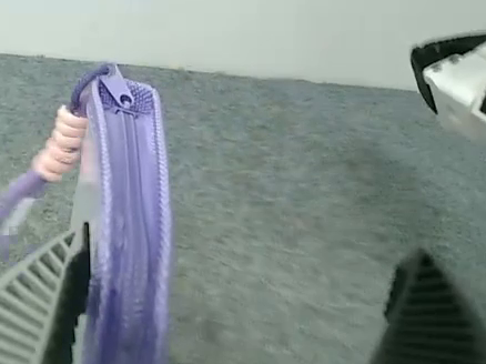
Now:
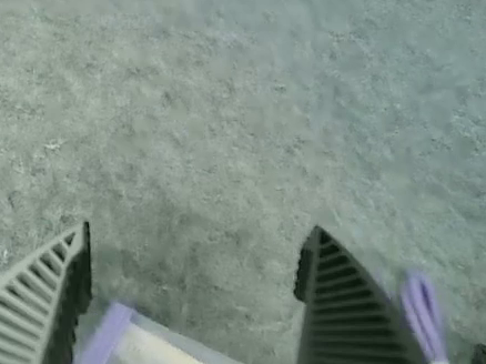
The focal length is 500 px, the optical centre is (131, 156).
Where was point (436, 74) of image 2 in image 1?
[326, 154]
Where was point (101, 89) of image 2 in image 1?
[57, 225]
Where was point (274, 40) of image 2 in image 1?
[189, 157]
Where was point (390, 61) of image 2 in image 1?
[285, 152]
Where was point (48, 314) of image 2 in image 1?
on the gripper
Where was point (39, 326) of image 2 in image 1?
on the gripper
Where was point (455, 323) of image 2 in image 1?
hidden
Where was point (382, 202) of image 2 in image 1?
[305, 264]
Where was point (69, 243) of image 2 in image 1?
on the gripper
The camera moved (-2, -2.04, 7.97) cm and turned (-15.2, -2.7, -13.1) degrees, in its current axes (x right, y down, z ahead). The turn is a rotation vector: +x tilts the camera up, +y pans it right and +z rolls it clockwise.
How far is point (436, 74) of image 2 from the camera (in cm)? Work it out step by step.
In image 1: (326, 154)
Lens distortion: small
Corrected for the turn = (326, 154) rotated by (15.2, 2.7, 13.1) degrees = (370, 68)
Shift in x = 370 - 436 = -66 px
Pixels from centre = 370 - 131 = 239 px
Depth = (focal length * move right - pixels from centre * move ahead) / shift = (500 * (-2) - 239 * 7.97) / (-66) = (-1000 - 1904.83) / (-66) = -2904.83 / (-66) = 44.0 cm
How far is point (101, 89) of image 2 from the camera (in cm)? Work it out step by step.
In image 1: (57, 225)
Lens distortion: small
Corrected for the turn = (57, 225) rotated by (15.2, 2.7, 13.1) degrees = (82, 77)
Shift in x = 82 - 101 = -19 px
Pixels from centre = 82 - 131 = -49 px
Depth = (focal length * move right - pixels from centre * move ahead) / shift = (500 * (-2) - (-49) * 7.97) / (-19) = (-1000 - (-390.53)) / (-19) = -609.47 / (-19) = 32.1 cm
